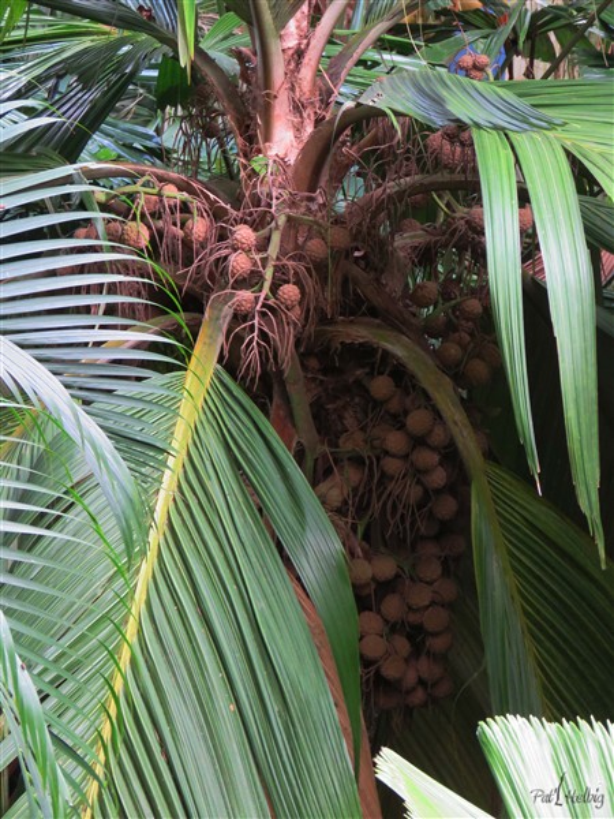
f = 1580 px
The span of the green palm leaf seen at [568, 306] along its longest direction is 0.81 m.
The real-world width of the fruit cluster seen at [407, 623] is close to 0.22 m.
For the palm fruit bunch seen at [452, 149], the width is 0.12 m.
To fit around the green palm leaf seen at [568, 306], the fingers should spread 0.08 m.
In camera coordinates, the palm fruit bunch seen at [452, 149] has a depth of 3.60 m.
